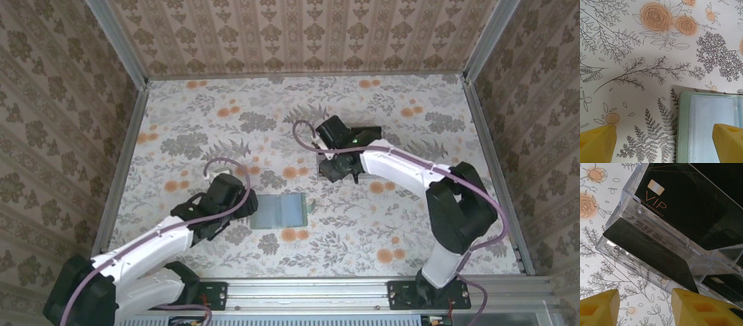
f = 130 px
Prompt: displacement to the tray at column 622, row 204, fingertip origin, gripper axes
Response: 1.1 inches left, 1.9 inches up, 3.6 inches forward

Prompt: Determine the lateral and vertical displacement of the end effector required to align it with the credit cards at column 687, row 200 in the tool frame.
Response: 1.1 inches right, 2.4 inches up

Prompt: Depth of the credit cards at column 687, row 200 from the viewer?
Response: roughly 3.5 inches

